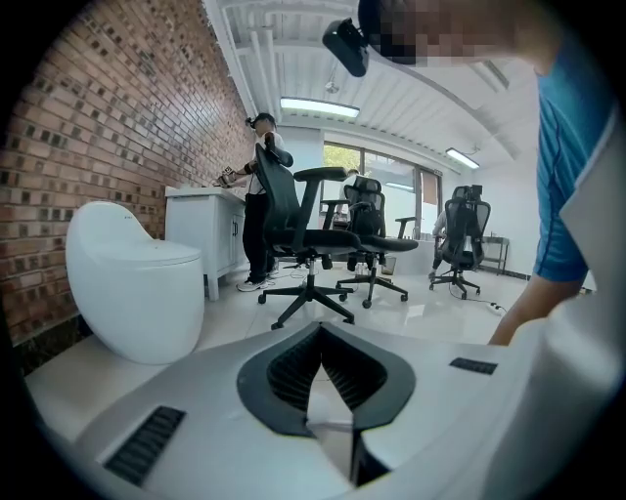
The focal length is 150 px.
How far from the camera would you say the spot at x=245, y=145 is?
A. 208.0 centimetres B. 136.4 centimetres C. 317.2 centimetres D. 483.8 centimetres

A

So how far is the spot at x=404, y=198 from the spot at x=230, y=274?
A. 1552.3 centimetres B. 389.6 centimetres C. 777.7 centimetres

B

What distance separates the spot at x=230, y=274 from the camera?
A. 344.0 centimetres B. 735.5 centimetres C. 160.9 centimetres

C

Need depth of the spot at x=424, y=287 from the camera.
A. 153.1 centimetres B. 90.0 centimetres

A

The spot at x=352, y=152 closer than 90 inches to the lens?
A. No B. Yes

A

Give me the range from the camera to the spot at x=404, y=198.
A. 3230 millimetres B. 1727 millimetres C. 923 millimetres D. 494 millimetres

A

